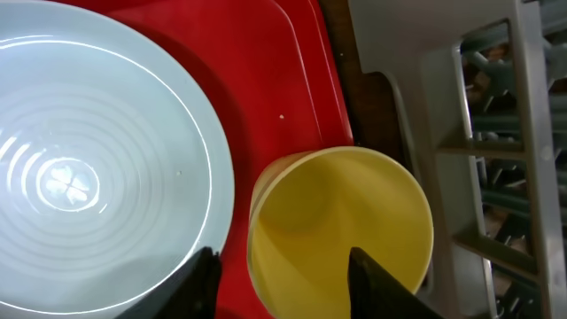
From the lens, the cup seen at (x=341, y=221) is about 170 millimeters away.
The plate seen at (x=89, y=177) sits 165 millimeters from the camera.
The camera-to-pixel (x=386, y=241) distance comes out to 134 millimeters.
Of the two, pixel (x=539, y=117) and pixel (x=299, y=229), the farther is pixel (x=299, y=229).
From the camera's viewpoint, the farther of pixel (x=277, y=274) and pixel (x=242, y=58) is pixel (x=242, y=58).
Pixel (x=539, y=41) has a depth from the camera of 97 millimeters.
